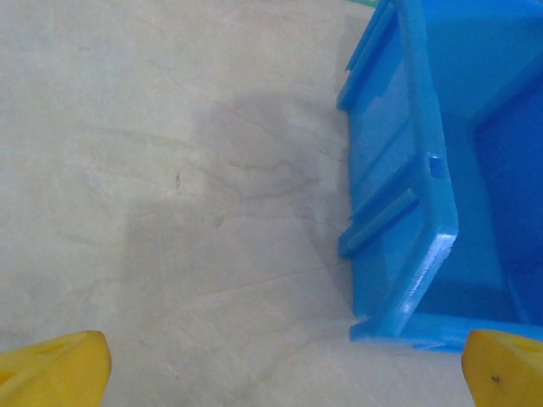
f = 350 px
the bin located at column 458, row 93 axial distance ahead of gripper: 26.4 cm.
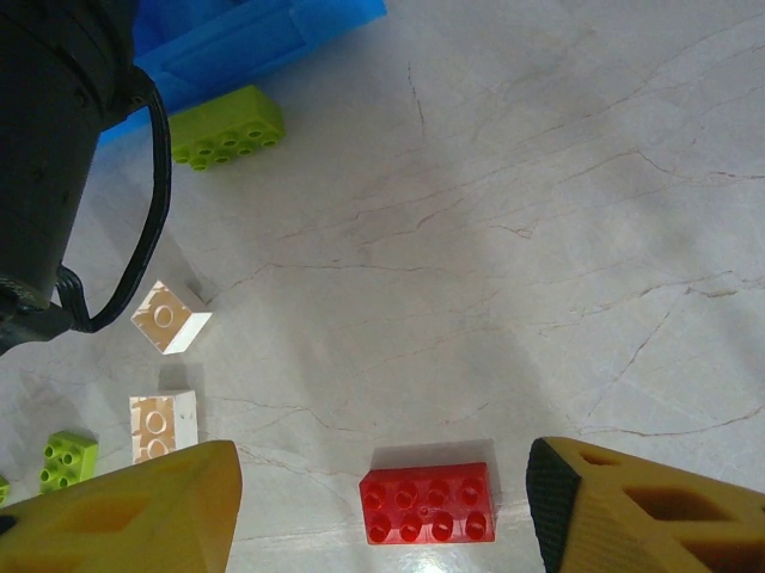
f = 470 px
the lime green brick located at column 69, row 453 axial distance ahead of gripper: 14.9 cm.
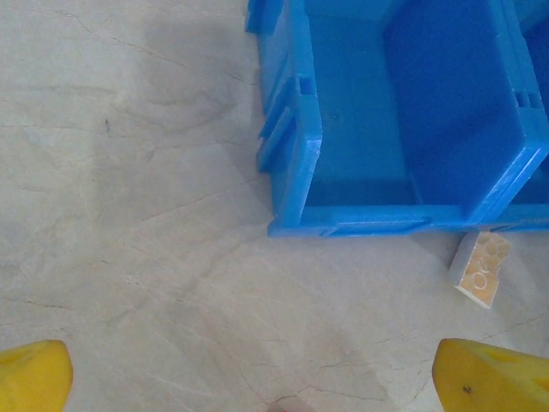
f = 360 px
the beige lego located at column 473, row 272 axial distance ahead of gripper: 17.6 cm.
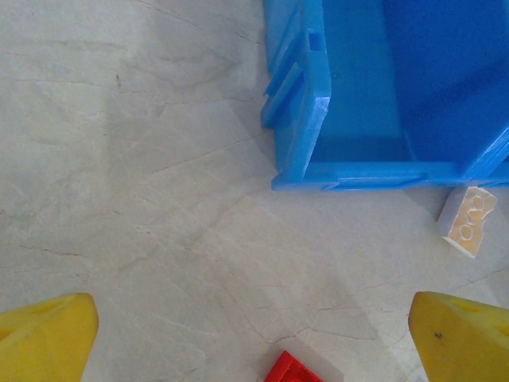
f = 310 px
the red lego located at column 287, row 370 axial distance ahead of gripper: 7.9 cm.
